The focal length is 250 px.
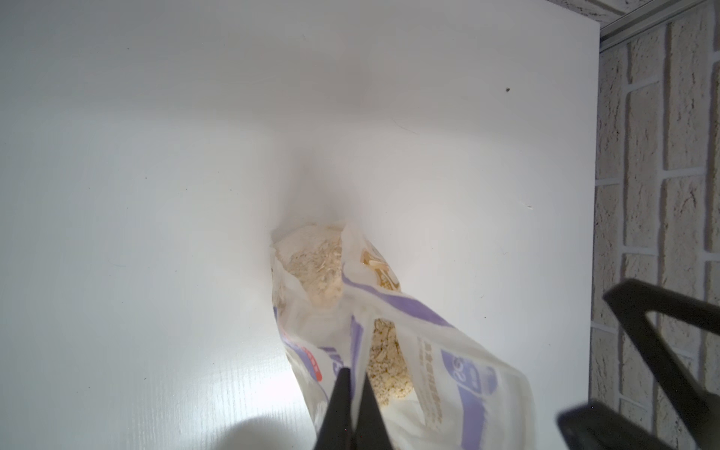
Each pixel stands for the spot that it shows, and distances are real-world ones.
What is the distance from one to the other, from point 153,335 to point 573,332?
590 millimetres

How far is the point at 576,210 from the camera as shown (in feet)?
1.37

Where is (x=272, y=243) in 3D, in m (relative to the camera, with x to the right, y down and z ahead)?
(-0.084, 0.013, 0.253)

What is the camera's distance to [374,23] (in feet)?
0.92

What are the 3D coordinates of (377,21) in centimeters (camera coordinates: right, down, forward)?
(2.5, -21.8, 28.3)

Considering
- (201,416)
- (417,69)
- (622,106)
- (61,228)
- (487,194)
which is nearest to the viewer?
(61,228)

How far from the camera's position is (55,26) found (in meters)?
0.19

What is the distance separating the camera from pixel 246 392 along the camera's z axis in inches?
9.88

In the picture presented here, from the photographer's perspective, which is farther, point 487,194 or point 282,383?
point 487,194

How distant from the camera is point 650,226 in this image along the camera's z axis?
0.43 meters

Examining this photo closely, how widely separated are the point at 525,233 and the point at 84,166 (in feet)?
1.66

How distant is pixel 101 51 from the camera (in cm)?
20.3

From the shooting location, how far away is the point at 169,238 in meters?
0.22

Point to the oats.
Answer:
(312, 265)

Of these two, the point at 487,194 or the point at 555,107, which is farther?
the point at 555,107

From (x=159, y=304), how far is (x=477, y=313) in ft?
1.21

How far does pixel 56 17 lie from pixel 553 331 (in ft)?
2.18

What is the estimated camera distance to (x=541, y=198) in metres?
0.39
